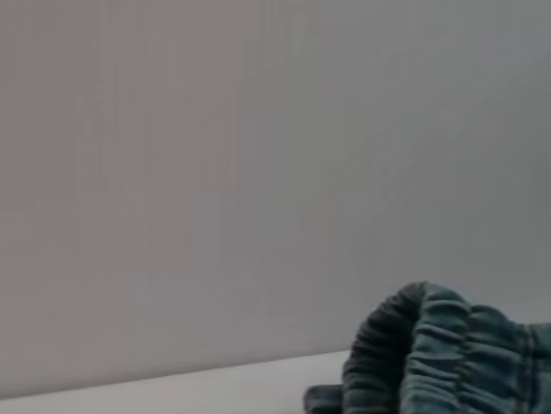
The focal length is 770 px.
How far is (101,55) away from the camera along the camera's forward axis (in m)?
0.287

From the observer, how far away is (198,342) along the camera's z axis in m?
0.343

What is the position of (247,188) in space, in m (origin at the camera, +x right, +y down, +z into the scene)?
(-0.012, -0.008, 0.321)

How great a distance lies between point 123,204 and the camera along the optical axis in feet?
1.024

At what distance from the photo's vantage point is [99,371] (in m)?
0.337

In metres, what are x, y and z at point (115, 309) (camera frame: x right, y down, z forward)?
(-0.066, 0.043, 0.329)

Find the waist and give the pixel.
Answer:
(447, 408)

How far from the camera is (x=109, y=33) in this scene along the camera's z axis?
28.5 centimetres

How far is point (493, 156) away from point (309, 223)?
0.089m

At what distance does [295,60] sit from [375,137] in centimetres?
5.0

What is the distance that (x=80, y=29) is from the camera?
282mm

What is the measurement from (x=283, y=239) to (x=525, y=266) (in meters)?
0.124

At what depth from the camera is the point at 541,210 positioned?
36.1 centimetres

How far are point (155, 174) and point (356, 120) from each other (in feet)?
0.281

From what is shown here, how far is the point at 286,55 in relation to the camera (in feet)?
0.993
